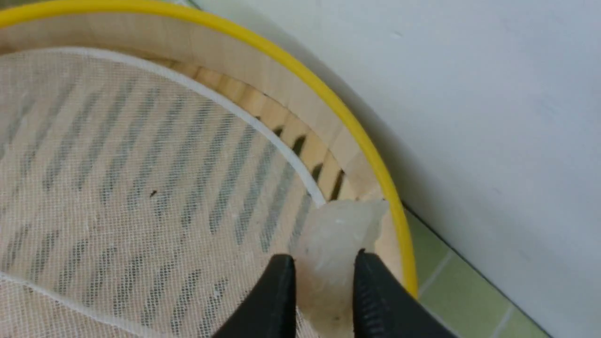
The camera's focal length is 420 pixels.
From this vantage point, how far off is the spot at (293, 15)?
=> Roughly 196 mm.
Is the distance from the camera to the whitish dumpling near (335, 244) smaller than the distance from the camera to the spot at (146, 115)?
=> Yes.
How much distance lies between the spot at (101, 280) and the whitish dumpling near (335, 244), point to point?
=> Roughly 123 mm.
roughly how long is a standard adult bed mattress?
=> usually around 1.9 to 2 metres long.
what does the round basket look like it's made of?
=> it looks like bamboo or some similar light wood.
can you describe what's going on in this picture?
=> a black gripper is at a pale, dumpling-like thing near the edge of a round basket. the basket has a yellowish rim and a woven liner with a pale border inside it. there's a plain white surface to the upper right and a bit of green at the lower right.
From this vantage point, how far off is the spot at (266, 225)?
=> Roughly 203 mm.
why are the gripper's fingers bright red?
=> they aren't red, the gripper's fingers are black.
